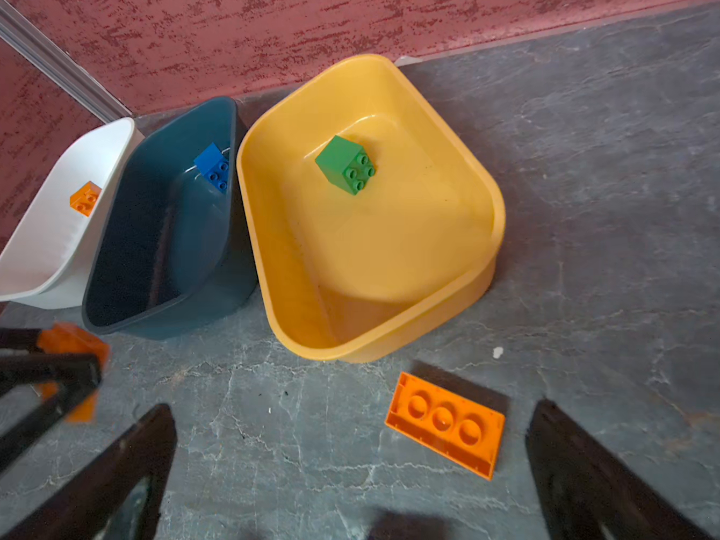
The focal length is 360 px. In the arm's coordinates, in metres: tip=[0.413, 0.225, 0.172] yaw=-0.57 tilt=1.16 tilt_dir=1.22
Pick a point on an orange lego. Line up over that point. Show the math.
Orange lego: pixel (433, 415)
Going straight down, the gripper lands at: (459, 468)
Offset right in the image ≈ -0.010 m
Offset up in the image ≈ 0.025 m
Image right, in the arm's axes = (cos(yaw), sin(yaw)) = (cos(-0.57), sin(-0.57)) = (0.842, -0.540)
Image up, in the arm's axes = (-sin(yaw), cos(yaw)) = (0.540, 0.842)
Move = offset right · image right + offset up · image up = -0.010 · (0.842, -0.540) + 0.025 · (0.540, 0.842) = (0.005, 0.026) m
New position = tip + move = (0.413, 0.225) + (0.005, 0.026) = (0.418, 0.251) m
Length of the move = √(0.005² + 0.026²) = 0.026 m
Lined up before the move (within 0.02 m)? 0.026 ≥ 0.02, so no
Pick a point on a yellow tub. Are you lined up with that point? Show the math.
Yellow tub: pixel (375, 263)
Going straight down, the gripper lands at: (459, 468)
Offset right in the image ≈ -0.042 m
Offset up in the image ≈ 0.134 m
Image right, in the arm's axes = (cos(yaw), sin(yaw)) = (cos(-0.57), sin(-0.57)) = (0.842, -0.540)
Image up, in the arm's axes = (-sin(yaw), cos(yaw)) = (0.540, 0.842)
Move = offset right · image right + offset up · image up = -0.042 · (0.842, -0.540) + 0.134 · (0.540, 0.842) = (0.037, 0.136) m
New position = tip + move = (0.413, 0.225) + (0.037, 0.136) = (0.450, 0.361) m
Length of the move = √(0.037² + 0.136²) = 0.141 m
Lined up (within 0.02 m)? 0.141 ≥ 0.02, so no
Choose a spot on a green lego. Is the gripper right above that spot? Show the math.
Green lego: pixel (343, 160)
Going straight down, the gripper lands at: (459, 468)
Offset right in the image ≈ -0.053 m
Offset up in the image ≈ 0.216 m
Image right, in the arm's axes = (cos(yaw), sin(yaw)) = (cos(-0.57), sin(-0.57)) = (0.842, -0.540)
Image up, in the arm's axes = (-sin(yaw), cos(yaw)) = (0.540, 0.842)
Move = offset right · image right + offset up · image up = -0.053 · (0.842, -0.540) + 0.216 · (0.540, 0.842) = (0.072, 0.210) m
New position = tip + move = (0.413, 0.225) + (0.072, 0.210) = (0.485, 0.435) m
Length of the move = √(0.072² + 0.210²) = 0.222 m
Lined up (within 0.02 m)? 0.222 ≥ 0.02, so no
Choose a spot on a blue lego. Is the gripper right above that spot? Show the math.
Blue lego: pixel (210, 163)
Going straight down, the gripper lands at: (459, 468)
Offset right in the image ≈ -0.219 m
Offset up in the image ≈ 0.281 m
Image right, in the arm's axes = (cos(yaw), sin(yaw)) = (cos(-0.57), sin(-0.57)) = (0.842, -0.540)
Image up, in the arm's axes = (-sin(yaw), cos(yaw)) = (0.540, 0.842)
Move = offset right · image right + offset up · image up = -0.219 · (0.842, -0.540) + 0.281 · (0.540, 0.842) = (-0.033, 0.355) m
New position = tip + move = (0.413, 0.225) + (-0.033, 0.355) = (0.380, 0.580) m
Length of the move = √((-0.033)² + 0.355²) = 0.357 m
Lined up (within 0.02 m)? 0.357 ≥ 0.02, so no
